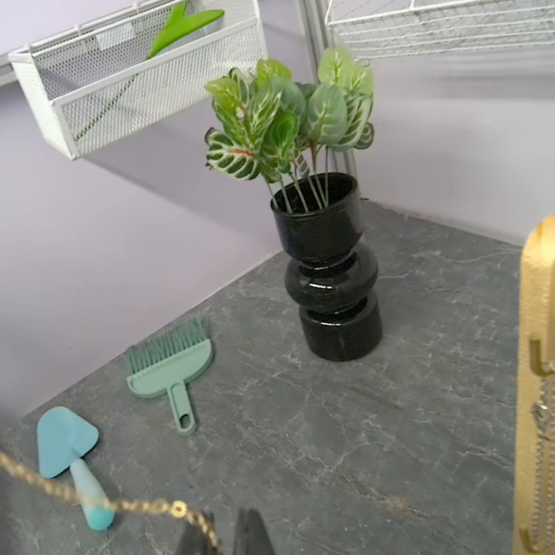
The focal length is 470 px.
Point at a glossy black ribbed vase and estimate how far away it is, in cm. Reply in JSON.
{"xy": [334, 266], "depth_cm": 49.1}
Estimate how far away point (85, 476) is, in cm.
49.4
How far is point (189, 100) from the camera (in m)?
0.536
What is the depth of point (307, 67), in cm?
78.1
